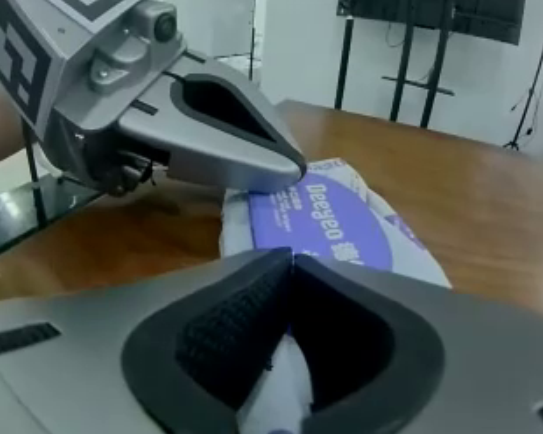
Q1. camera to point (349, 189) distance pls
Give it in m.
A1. Somewhere near 0.169 m.

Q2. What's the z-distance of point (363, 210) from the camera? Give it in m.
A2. Estimated at 0.156 m.

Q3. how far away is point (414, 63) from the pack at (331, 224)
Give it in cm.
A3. Looks like 195.9 cm.

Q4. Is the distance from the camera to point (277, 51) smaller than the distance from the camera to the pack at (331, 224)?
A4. No.

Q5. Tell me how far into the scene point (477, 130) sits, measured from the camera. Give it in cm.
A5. 163.0 cm from the camera.

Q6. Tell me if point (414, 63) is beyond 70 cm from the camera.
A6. Yes.

